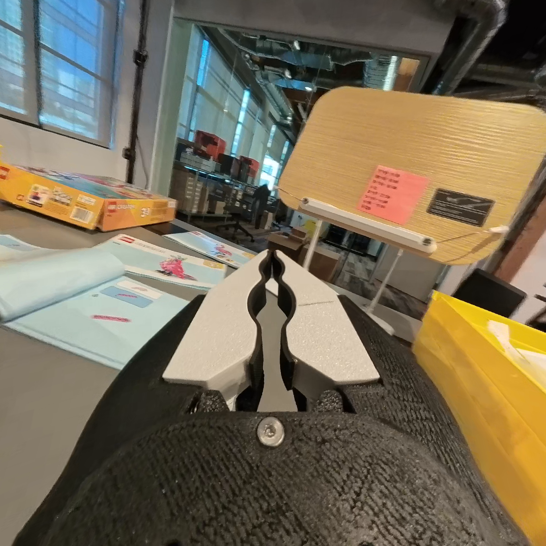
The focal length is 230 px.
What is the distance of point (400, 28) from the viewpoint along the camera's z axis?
207.1cm

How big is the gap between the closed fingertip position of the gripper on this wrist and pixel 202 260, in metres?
0.325

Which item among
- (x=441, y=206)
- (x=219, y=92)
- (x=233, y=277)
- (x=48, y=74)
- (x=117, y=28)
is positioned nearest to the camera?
(x=233, y=277)

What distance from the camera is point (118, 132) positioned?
9.587ft

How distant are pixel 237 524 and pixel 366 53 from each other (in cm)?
411.2

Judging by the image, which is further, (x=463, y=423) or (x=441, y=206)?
(x=441, y=206)

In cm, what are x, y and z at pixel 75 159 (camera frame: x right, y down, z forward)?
(-226.4, -129.4, 262.2)

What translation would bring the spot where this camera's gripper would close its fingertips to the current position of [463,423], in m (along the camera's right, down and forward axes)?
(0.172, 0.149, 0.052)

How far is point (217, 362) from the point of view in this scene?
0.227 feet

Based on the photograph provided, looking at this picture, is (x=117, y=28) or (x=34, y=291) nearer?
(x=34, y=291)

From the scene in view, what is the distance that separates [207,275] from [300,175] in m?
0.246

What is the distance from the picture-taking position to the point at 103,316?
0.743 feet

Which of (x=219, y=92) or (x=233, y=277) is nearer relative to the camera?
(x=233, y=277)

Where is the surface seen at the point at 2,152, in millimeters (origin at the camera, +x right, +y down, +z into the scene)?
(-2453, -1093, 2079)

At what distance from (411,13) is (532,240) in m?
2.291

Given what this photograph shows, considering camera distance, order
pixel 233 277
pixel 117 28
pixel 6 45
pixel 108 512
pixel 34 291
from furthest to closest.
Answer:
1. pixel 117 28
2. pixel 6 45
3. pixel 34 291
4. pixel 233 277
5. pixel 108 512

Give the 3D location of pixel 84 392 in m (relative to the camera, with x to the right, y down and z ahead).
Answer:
(-0.129, 0.082, 0.157)

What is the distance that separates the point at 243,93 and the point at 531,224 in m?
5.344

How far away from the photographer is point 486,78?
2.412 meters

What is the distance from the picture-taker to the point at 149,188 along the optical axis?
3145 millimetres

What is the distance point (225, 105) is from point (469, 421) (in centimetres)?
571.2

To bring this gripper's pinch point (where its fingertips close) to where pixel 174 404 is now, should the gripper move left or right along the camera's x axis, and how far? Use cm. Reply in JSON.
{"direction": "left", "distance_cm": 2.5}

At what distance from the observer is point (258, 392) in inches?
7.93

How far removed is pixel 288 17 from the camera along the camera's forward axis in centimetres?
234.0

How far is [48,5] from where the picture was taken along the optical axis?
2.064m

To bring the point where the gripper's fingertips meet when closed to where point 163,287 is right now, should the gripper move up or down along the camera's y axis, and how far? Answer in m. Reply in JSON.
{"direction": "down", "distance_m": 0.033}

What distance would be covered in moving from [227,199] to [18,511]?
485.4 cm
